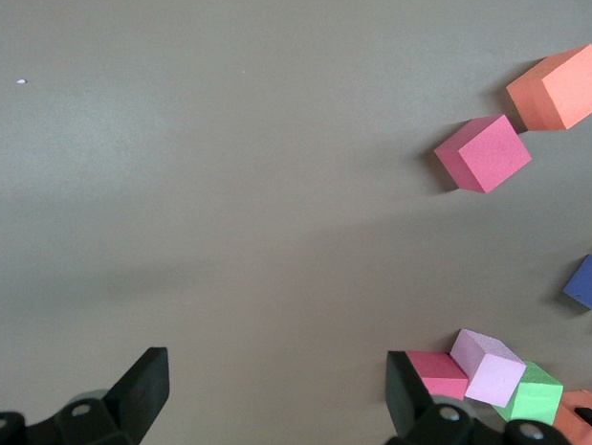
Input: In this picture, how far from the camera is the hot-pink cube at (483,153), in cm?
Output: around 38.6 cm
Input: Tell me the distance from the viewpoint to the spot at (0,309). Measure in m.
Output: around 0.447 m
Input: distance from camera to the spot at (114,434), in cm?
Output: around 8.8 cm
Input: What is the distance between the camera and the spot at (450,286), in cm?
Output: around 48.1 cm
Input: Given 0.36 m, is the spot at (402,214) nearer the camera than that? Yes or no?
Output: no
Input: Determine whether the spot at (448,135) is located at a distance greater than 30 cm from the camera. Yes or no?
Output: yes
